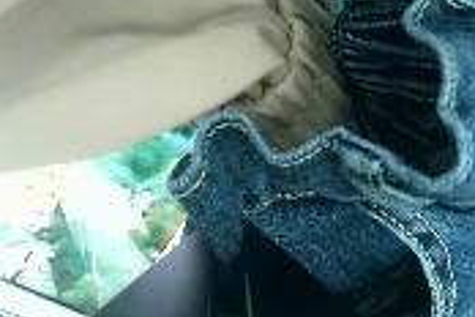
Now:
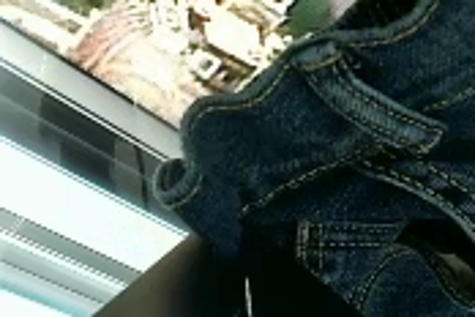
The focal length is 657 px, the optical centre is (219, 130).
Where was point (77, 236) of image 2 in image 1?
out of view
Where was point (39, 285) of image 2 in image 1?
out of view
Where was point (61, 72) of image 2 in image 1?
[2, 289]
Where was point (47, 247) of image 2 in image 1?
out of view
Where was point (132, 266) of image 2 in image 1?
out of view
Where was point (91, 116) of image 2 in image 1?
out of view
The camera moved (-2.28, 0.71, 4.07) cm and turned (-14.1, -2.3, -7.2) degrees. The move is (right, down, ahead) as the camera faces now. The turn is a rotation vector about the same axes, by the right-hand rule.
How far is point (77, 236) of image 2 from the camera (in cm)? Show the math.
In image 1: out of view, so can't triangulate
Depth by eye ≈ 25.3 cm
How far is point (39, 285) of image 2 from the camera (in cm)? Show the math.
In image 1: out of view, so can't triangulate
Depth by eye ≈ 25.4 cm
